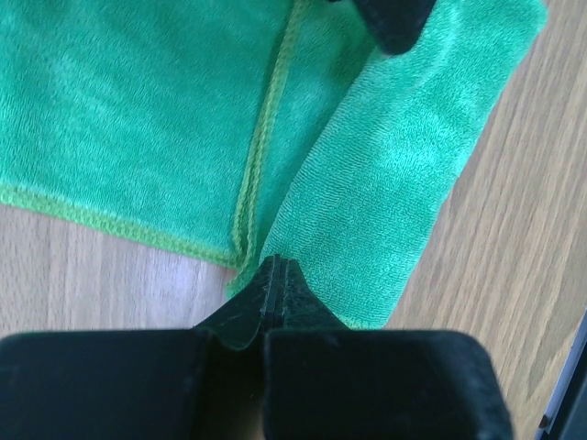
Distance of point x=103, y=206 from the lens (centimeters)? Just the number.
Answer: 15.9
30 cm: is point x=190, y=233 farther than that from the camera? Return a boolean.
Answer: False
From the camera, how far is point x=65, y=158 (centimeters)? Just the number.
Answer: 15.2
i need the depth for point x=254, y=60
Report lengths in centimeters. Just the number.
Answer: 15.3
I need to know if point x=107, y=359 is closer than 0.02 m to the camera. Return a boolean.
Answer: False
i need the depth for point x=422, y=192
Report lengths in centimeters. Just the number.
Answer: 14.7
